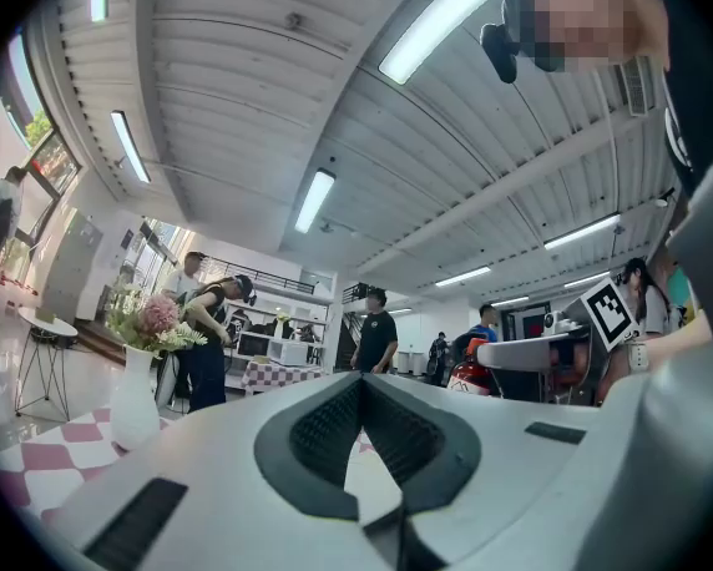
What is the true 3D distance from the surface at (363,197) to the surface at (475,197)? 1.46 m
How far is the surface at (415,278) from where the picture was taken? 4.75 m
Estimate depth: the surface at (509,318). 5.16 m
